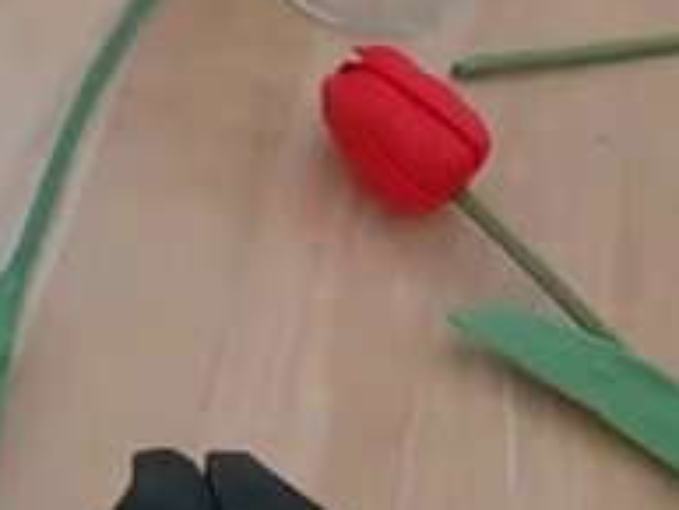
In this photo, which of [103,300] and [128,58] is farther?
[128,58]

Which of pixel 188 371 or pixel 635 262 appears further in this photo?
pixel 635 262

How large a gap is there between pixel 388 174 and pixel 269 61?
5.9 cm

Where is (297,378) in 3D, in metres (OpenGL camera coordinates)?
(-0.011, -0.030, -0.283)

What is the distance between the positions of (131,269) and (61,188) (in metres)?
0.031

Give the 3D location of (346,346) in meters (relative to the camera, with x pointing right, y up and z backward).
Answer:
(0.001, -0.023, -0.291)

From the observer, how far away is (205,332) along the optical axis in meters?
0.284

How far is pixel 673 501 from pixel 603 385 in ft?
0.103

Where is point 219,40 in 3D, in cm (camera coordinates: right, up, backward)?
(-3.6, 6.2, -33.7)

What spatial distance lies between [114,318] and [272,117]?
0.080m

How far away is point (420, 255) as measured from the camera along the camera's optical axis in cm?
31.2

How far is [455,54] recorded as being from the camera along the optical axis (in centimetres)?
35.5

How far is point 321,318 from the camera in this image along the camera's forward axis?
29.4 cm

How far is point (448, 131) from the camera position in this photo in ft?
0.988

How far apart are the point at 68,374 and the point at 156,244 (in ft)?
0.145

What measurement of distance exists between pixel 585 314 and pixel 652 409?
3.0 cm

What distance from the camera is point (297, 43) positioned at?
1.124 feet

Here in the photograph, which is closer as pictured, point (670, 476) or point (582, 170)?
point (670, 476)

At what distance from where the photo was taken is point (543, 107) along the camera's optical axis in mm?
351

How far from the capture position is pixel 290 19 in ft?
1.140

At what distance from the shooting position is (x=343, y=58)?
344 millimetres
